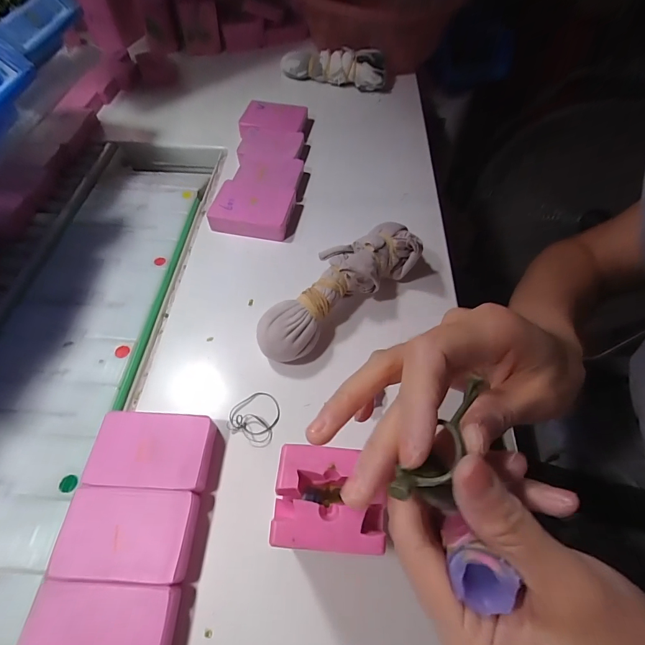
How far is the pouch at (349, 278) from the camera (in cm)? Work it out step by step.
Edge pixels: (259, 347), (407, 228)
Real size ~ 15.9 cm
Apparent size = sqrt((407 - 259)**2 + (347 - 228)**2) = 190 px
Focal length ~ 360 px
Depth = focal length * real size / apparent size = 360 * 15.9 / 190 = 30.1 cm
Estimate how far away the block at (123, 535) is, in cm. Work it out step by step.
Edge pixels: (58, 534), (192, 542)
Real size ~ 7.9 cm
Apparent size = sqrt((192 - 58)**2 + (542 - 534)**2) = 134 px
Depth = focal length * real size / apparent size = 360 * 7.9 / 134 = 21.2 cm
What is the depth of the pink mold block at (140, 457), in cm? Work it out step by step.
Edge pixels: (92, 447), (211, 456)
Real size ~ 7.9 cm
Apparent size = sqrt((211 - 92)**2 + (456 - 447)**2) = 119 px
Depth = focal length * real size / apparent size = 360 * 7.9 / 119 = 23.9 cm
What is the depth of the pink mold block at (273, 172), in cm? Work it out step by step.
Edge pixels: (239, 163), (302, 176)
Real size ~ 7.2 cm
Apparent size = sqrt((302 - 239)**2 + (176 - 163)**2) = 64 px
Depth = focal length * real size / apparent size = 360 * 7.2 / 64 = 40.5 cm
